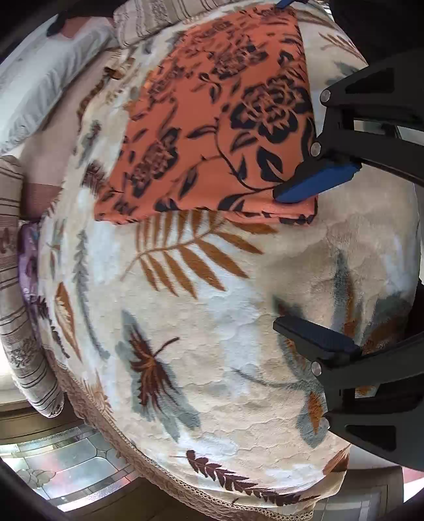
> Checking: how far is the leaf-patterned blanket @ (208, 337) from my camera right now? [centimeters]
15.2 centimeters
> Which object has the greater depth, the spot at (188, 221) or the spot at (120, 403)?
The spot at (120, 403)
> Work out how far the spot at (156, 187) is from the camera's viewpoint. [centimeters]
16.4 centimeters
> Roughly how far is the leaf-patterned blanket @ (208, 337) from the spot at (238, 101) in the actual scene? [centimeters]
20.5 centimeters
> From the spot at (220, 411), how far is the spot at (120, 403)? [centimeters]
19.2 centimeters
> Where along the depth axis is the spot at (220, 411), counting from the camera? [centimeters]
14.2 centimeters
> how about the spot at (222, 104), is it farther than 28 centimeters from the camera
No
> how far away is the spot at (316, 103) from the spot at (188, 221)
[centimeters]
16.2 centimeters
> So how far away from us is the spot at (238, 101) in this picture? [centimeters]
13.5 centimeters
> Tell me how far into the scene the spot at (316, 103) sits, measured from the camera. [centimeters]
12.3 centimeters
